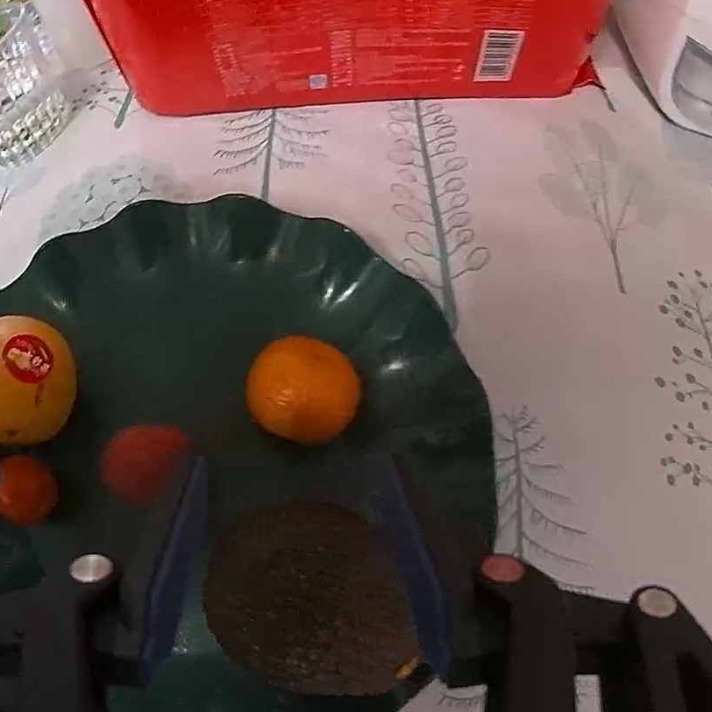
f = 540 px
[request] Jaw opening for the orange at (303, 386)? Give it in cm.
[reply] 4.0 cm
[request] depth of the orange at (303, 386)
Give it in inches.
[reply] 7.1 in
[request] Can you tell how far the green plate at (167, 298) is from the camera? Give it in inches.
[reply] 9.1 in
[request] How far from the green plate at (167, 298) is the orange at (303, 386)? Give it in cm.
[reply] 8.4 cm
